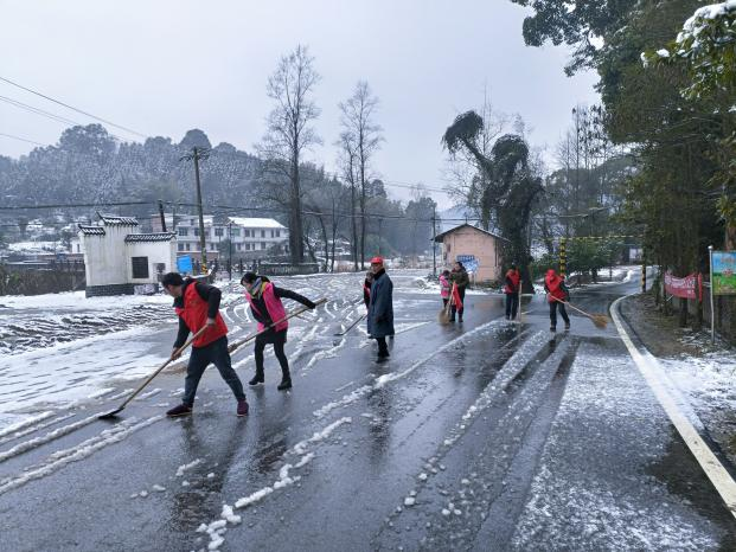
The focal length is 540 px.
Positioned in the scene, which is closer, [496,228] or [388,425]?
[388,425]

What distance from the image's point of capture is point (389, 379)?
24.7 ft

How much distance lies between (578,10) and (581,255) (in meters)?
16.9

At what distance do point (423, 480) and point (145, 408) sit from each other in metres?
3.75

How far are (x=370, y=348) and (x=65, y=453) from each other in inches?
233

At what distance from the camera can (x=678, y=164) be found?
11.6 metres

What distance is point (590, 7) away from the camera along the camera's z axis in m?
22.3

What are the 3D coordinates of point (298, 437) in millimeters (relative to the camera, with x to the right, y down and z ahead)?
(-666, 1540, 5176)

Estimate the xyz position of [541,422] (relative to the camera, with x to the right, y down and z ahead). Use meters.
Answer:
(1.77, 1.49, 5.55)

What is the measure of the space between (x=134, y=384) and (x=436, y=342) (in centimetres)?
563

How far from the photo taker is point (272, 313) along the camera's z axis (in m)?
7.22

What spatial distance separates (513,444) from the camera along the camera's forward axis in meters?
4.89

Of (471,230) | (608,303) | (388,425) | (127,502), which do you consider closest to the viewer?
(127,502)

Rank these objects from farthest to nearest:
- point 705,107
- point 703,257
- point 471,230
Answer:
1. point 471,230
2. point 703,257
3. point 705,107

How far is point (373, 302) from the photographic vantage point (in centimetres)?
892

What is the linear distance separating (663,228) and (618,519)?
11359 mm

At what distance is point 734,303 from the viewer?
32.2 feet

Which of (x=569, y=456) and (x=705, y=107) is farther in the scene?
(x=705, y=107)

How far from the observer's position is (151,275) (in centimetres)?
2689

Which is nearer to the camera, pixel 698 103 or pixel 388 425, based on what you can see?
pixel 388 425

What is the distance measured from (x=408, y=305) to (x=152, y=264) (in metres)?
13.9

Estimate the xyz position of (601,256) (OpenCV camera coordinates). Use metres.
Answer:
(15.78, -1.32, 36.75)

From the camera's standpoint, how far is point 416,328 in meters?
13.1
